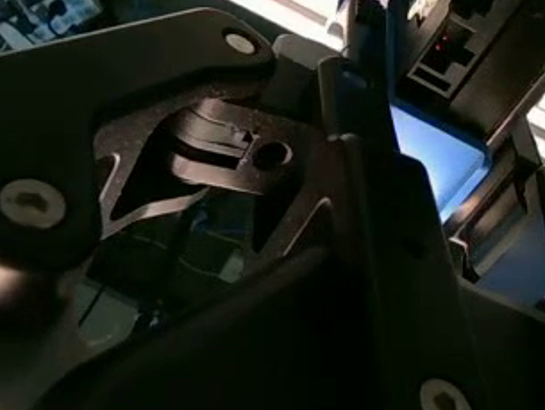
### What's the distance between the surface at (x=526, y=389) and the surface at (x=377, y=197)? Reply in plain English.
The distance of the surface at (x=526, y=389) from the surface at (x=377, y=197) is about 3.0 cm.

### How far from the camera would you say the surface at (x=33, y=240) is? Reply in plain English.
The surface at (x=33, y=240) lies at roughly 7.1 cm from the camera.

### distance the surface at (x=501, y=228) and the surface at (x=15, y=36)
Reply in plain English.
The distance of the surface at (x=501, y=228) from the surface at (x=15, y=36) is about 148.7 cm.

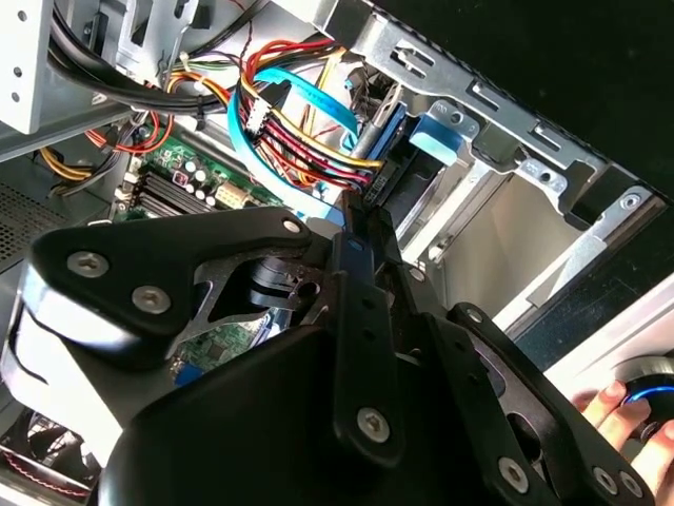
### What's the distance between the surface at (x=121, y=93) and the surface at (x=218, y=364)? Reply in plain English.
The distance of the surface at (x=121, y=93) from the surface at (x=218, y=364) is about 29.6 cm.

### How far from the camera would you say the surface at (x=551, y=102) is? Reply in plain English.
The surface at (x=551, y=102) lies at roughly 11.5 cm from the camera.

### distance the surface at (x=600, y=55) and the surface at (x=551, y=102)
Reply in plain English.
The distance of the surface at (x=600, y=55) from the surface at (x=551, y=102) is about 1.5 cm.

